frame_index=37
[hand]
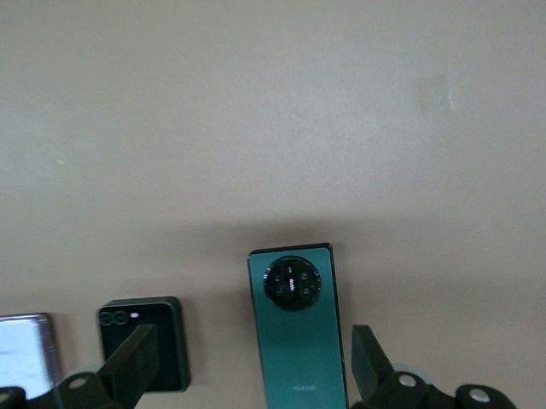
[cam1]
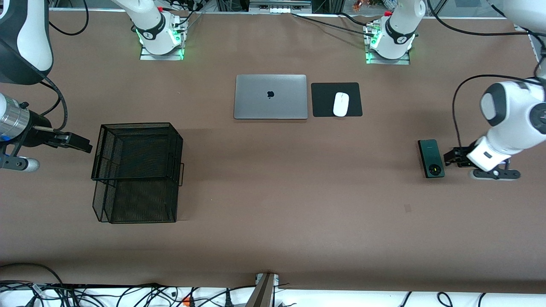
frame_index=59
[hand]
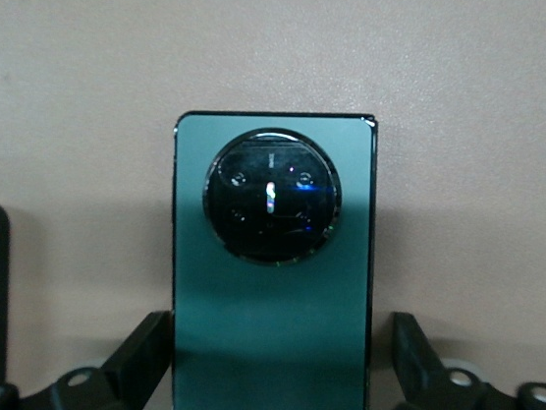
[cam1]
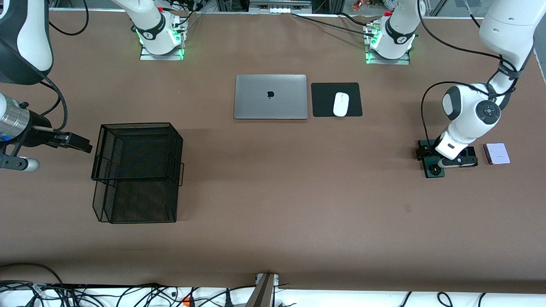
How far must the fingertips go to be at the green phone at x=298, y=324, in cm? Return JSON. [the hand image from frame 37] {"value_cm": 12.0}
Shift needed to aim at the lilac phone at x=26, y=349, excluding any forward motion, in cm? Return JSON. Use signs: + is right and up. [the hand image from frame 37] {"right_cm": -21.3, "up_cm": -7.5}
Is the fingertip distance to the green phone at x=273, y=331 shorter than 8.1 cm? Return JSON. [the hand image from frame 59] {"value": true}
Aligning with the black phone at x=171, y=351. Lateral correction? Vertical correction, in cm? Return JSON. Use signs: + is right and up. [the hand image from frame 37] {"right_cm": -8.0, "up_cm": -7.3}
